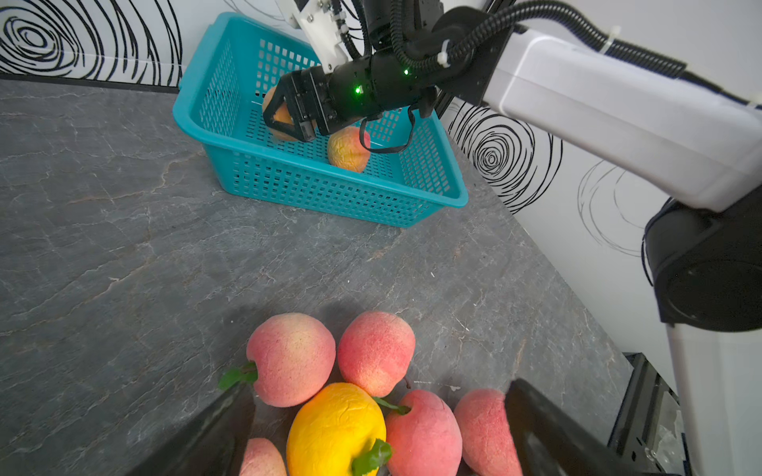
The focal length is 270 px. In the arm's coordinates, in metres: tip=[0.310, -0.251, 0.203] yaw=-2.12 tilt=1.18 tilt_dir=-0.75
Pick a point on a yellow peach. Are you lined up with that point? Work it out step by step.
Yellow peach: pixel (335, 428)
Where the gripper would land if lowered straight down: (293, 431)
Offset right in the image ≈ 0.026 m
Offset up in the image ≈ 0.001 m
Image right, in the arm's axes = (cos(yaw), sin(yaw)) = (cos(-2.12), sin(-2.12)) = (-0.522, -0.853)
Image up, in the arm's axes = (-sin(yaw), cos(yaw)) = (0.853, -0.522)
Move = offset right × image right + offset up × image up = 0.026 × (-0.522, -0.853) + 0.001 × (0.853, -0.522) = (-0.013, -0.023) m
Target = tip + move = (0.310, -0.251) + (-0.013, -0.023) = (0.297, -0.274) m
Distance to move = √((-0.013)² + (-0.023)²) = 0.026 m
Lined up (within 0.02 m)? 0.026 ≥ 0.02, so no
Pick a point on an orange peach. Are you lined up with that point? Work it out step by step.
Orange peach: pixel (282, 119)
Where the gripper would land if lowered straight down: (293, 431)
Offset right in the image ≈ -0.080 m
Offset up in the image ≈ 0.307 m
Image right, in the arm's axes = (cos(yaw), sin(yaw)) = (cos(-2.12), sin(-2.12)) = (-0.522, -0.853)
Image up, in the arm's axes = (-sin(yaw), cos(yaw)) = (0.853, -0.522)
Move = offset right × image right + offset up × image up = -0.080 × (-0.522, -0.853) + 0.307 × (0.853, -0.522) = (0.304, -0.092) m
Target = tip + move = (0.310, -0.251) + (0.304, -0.092) = (0.614, -0.343) m
Distance to move = √(0.304² + (-0.092)²) = 0.318 m
Lined up (within 0.02 m)? 0.318 ≥ 0.02, so no
